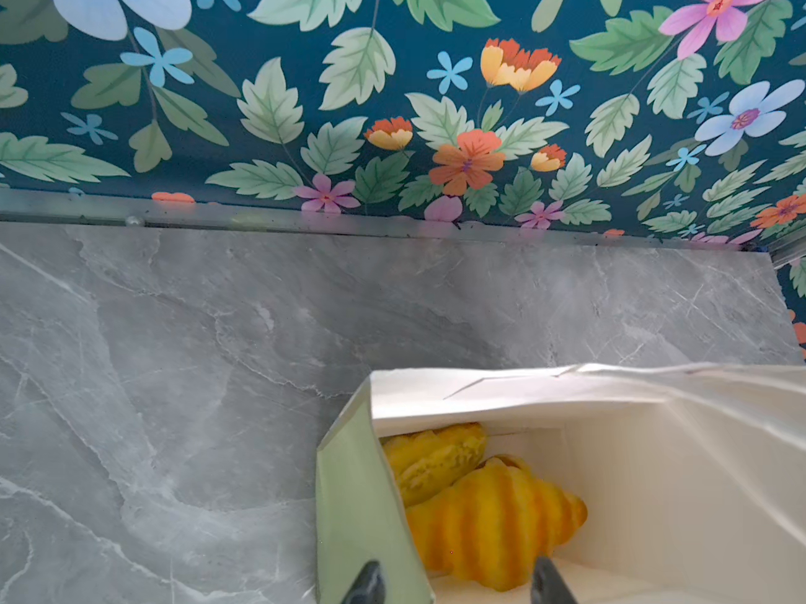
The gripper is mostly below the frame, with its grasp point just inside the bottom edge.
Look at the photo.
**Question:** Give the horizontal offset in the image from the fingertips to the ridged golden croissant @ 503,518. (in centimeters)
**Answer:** right by 2.9

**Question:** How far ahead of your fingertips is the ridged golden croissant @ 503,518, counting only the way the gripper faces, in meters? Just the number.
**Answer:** 0.129

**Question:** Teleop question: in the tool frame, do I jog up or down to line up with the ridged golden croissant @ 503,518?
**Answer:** down

